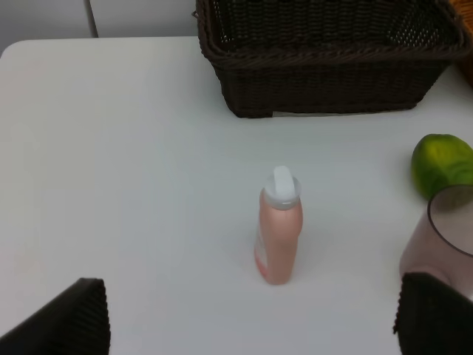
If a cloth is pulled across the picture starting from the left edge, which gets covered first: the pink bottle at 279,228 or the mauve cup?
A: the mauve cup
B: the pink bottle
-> B
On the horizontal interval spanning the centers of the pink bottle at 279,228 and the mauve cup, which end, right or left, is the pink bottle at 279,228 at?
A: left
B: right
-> A
